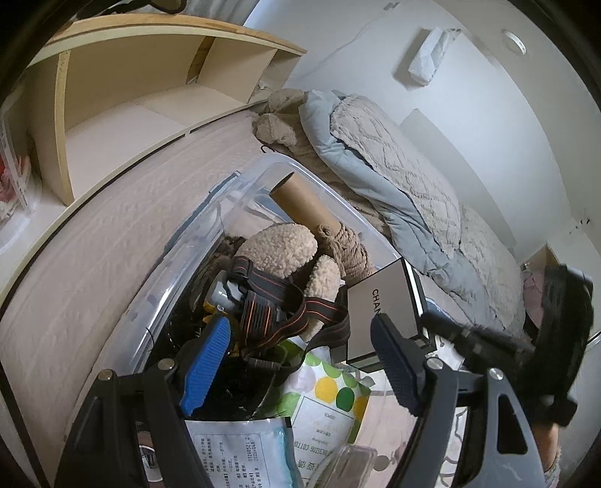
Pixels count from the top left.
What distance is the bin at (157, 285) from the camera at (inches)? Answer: 4.1
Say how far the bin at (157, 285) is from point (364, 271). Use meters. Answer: 0.245
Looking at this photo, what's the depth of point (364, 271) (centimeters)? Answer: 29.0
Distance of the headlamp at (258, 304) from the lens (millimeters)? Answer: 153
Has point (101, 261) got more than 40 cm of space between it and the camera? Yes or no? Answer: no
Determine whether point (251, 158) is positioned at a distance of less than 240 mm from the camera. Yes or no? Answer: no
